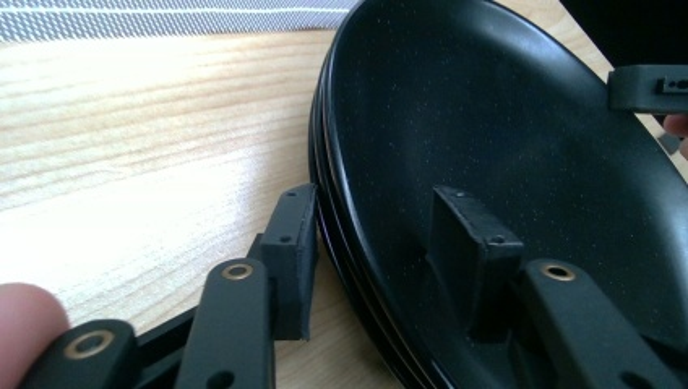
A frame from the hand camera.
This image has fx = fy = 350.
Question: Range to the spot at 364,125 (mm)?
Answer: ~131 mm

Question: Need to know the nearer one: the spot at 456,218 or the spot at 632,281.
Answer: the spot at 456,218

Question: When you look at this picture and think about how far things are from the camera, which would you say is nearer, the spot at 537,286 or the spot at 205,88?
Answer: the spot at 537,286

Question: Looking at this photo, what's the depth of the spot at 425,256 (mm)?
Answer: ~120 mm

Question: what depth is the spot at 307,346 at
Measure in mm.
Answer: ~116 mm

Question: How far off is the spot at 425,256 from the spot at 307,346 (mm)?
Answer: ~49 mm

